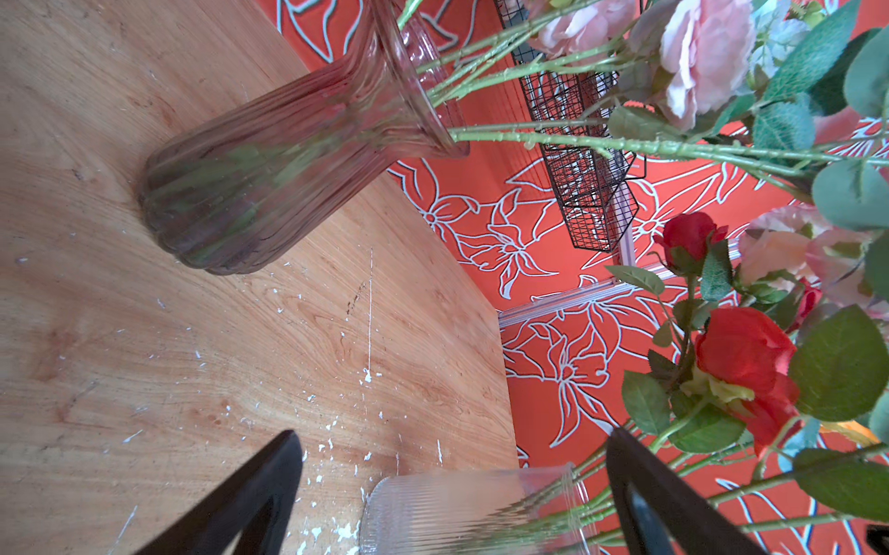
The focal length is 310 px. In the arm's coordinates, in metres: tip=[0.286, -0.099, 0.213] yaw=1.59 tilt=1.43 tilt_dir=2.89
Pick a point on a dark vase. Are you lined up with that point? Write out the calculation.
Dark vase: pixel (245, 181)
Where the gripper would land if lowered straight down: (102, 519)
Gap right in the picture ≈ -0.062 m, after correcting for the viewing angle (in raw pixels, the point is right of the landing spot)
Gap up in the picture ≈ 0.143 m
Picture right, in the arm's axes = (cos(yaw), sin(yaw)) = (cos(1.59), sin(1.59)) = (-0.019, 1.000)
Picture up, in the arm's axes = (-sin(yaw), cos(yaw)) = (-1.000, -0.019)
Move = gap right * picture right + gap up * picture up = -0.062 * (-0.019, 1.000) + 0.143 * (-1.000, -0.019) = (-0.142, -0.065) m
Goal = tip + move = (0.286, -0.099) + (-0.142, -0.065) = (0.144, -0.164) m
Distance to move = sqrt((-0.142)^2 + (-0.065)^2) = 0.156 m
Lined up (within 0.02 m)? 0.156 >= 0.02, so no
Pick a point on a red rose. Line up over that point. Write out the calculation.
Red rose: pixel (690, 228)
Where the gripper would land if lowered straight down: (102, 519)
Gap right in the picture ≈ 0.183 m
Gap up in the picture ≈ 0.207 m
Picture right, in the arm's axes = (cos(yaw), sin(yaw)) = (cos(1.59), sin(1.59)) = (-0.019, 1.000)
Picture up, in the arm's axes = (-sin(yaw), cos(yaw)) = (-1.000, -0.019)
Move = gap right * picture right + gap up * picture up = 0.183 * (-0.019, 1.000) + 0.207 * (-1.000, -0.019) = (-0.210, 0.179) m
Goal = tip + move = (0.286, -0.099) + (-0.210, 0.179) = (0.076, 0.080) m
Distance to move = sqrt((-0.210)^2 + 0.179^2) = 0.276 m
Already lined up (within 0.02 m)? 0.276 >= 0.02, so no
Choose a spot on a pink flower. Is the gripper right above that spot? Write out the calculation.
Pink flower: pixel (579, 31)
Where the gripper would land if lowered straight down: (102, 519)
Gap right in the picture ≈ -0.016 m, after correcting for the viewing angle (in raw pixels, the point is right of the landing spot)
Gap up in the picture ≈ 0.211 m
Picture right, in the arm's axes = (cos(yaw), sin(yaw)) = (cos(1.59), sin(1.59)) = (-0.019, 1.000)
Picture up, in the arm's axes = (-sin(yaw), cos(yaw)) = (-1.000, -0.019)
Move = gap right * picture right + gap up * picture up = -0.016 * (-0.019, 1.000) + 0.211 * (-1.000, -0.019) = (-0.211, -0.020) m
Goal = tip + move = (0.286, -0.099) + (-0.211, -0.020) = (0.075, -0.119) m
Distance to move = sqrt((-0.211)^2 + (-0.020)^2) = 0.212 m
Lined up (within 0.02 m)? 0.212 >= 0.02, so no
